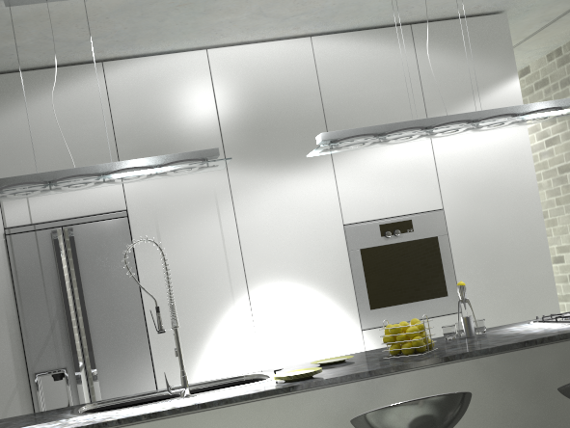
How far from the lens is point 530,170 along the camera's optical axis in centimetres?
596

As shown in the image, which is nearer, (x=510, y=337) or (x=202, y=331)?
(x=510, y=337)

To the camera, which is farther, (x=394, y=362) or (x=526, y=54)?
(x=526, y=54)

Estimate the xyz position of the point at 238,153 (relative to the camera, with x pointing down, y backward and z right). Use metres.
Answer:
(-0.39, -5.54, -0.30)

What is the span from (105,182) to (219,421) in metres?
1.37

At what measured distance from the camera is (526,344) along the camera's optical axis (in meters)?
3.76

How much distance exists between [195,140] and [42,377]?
1.77m

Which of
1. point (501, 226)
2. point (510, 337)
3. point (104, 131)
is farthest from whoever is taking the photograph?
point (501, 226)

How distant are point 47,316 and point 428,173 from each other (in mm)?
2649

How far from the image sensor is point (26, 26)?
15.1ft

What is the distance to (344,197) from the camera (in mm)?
5658

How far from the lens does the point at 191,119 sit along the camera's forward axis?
217 inches

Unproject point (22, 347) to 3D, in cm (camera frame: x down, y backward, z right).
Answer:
(81, -511, -160)

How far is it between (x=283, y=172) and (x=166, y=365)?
1.45 metres

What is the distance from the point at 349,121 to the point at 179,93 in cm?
113

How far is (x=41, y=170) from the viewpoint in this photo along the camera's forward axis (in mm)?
5262

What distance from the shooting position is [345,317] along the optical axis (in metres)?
5.56

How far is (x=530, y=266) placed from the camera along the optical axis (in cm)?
588

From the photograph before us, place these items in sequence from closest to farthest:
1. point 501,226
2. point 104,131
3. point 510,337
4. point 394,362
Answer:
1. point 394,362
2. point 510,337
3. point 104,131
4. point 501,226

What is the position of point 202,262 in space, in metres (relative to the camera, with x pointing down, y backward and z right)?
(0.31, -5.41, -0.53)

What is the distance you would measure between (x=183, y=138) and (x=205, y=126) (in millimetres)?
163

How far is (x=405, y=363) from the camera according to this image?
11.9ft

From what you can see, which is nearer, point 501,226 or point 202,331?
point 202,331
